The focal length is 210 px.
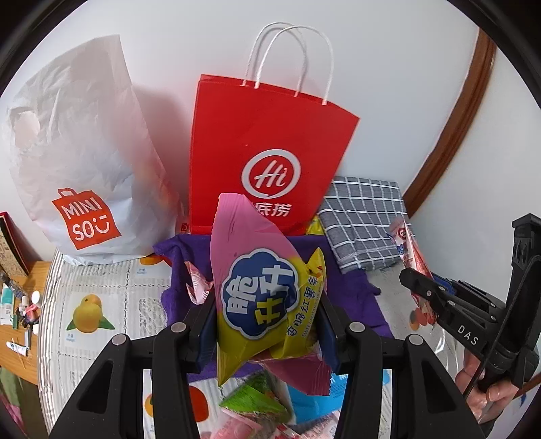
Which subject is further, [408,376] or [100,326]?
[100,326]

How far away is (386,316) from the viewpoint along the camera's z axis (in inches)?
13.63

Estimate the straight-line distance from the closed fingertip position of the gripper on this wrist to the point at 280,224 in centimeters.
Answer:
24.4

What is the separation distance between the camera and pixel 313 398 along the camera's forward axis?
0.175 m

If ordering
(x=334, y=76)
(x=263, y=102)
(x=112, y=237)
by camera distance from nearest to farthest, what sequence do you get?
(x=263, y=102) → (x=112, y=237) → (x=334, y=76)

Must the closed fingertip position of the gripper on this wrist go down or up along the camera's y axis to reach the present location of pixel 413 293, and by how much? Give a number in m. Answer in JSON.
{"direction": "down", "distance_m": 0.022}

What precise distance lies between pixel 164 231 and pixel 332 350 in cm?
30.3

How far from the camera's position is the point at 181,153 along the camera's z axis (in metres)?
0.329

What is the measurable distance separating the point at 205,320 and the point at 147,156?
0.789ft

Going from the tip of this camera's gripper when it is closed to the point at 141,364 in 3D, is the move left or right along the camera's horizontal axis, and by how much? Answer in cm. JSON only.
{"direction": "left", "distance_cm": 5.1}

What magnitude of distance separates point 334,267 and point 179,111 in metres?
0.395

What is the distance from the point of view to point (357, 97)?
320 millimetres

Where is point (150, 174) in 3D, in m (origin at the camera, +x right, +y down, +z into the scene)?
(-0.153, -0.079, 0.234)

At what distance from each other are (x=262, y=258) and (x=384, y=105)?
472mm

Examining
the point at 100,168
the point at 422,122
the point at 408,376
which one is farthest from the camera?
the point at 422,122

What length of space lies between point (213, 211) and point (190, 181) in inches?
2.57

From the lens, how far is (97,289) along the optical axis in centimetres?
23.9

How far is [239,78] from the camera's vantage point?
24.9 cm

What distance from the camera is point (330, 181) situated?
0.327 metres

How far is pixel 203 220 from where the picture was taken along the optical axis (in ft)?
1.043

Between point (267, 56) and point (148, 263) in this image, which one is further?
point (148, 263)

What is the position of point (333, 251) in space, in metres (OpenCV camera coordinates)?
(0.126, 0.032, 0.378)

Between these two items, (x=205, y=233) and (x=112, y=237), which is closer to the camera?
(x=112, y=237)

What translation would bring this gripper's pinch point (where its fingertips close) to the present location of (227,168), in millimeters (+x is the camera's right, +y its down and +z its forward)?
(-51, -121, 127)

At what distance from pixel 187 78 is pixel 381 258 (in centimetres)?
48.8

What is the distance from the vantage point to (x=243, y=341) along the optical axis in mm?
82

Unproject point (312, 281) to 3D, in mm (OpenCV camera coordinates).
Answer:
(20, 21, 88)
